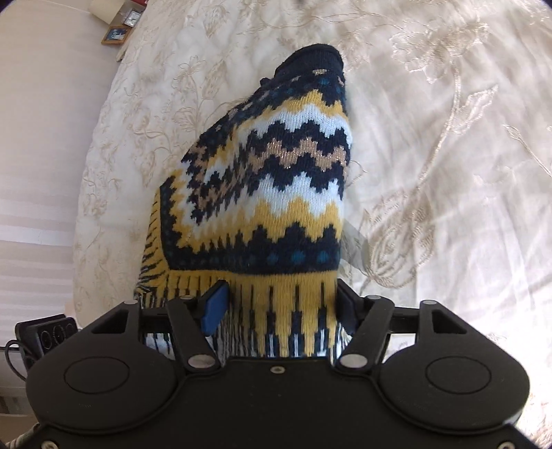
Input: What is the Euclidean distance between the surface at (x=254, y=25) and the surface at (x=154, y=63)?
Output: 0.339 m.
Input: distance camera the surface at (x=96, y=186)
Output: 0.439 m.
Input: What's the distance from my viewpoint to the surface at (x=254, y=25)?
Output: 0.202 m.
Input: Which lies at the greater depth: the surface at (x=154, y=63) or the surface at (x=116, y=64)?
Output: The surface at (x=116, y=64).
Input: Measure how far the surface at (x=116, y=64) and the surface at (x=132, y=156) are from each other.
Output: 1.498 m.
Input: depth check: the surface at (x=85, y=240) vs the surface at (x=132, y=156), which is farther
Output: The surface at (x=85, y=240).
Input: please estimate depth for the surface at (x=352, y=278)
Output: 0.138 m.
